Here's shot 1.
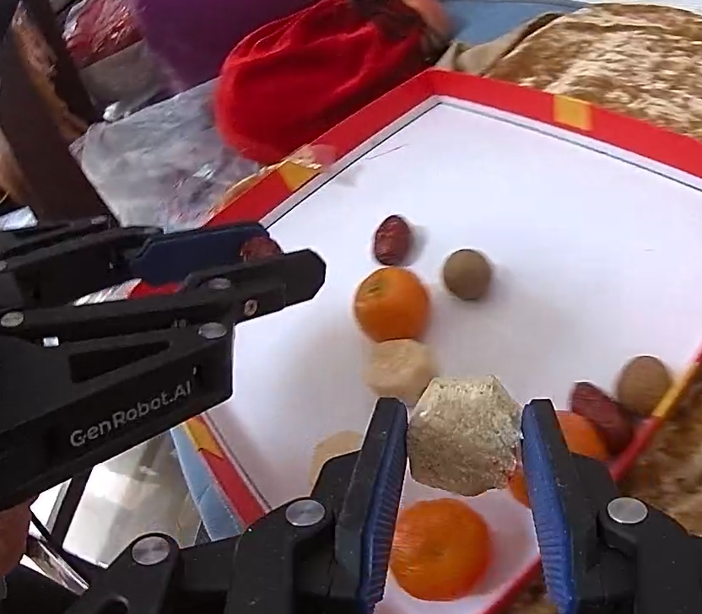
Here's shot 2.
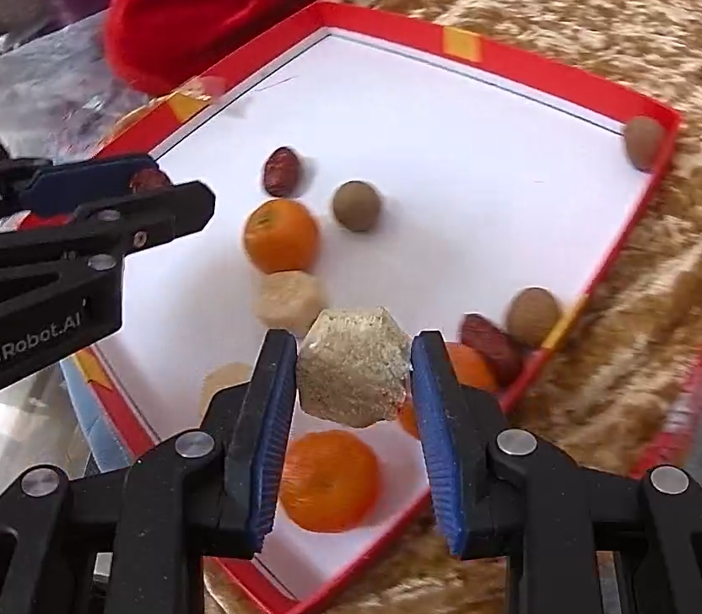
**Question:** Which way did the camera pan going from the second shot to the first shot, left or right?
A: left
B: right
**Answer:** A

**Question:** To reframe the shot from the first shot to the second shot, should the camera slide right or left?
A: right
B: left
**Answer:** A

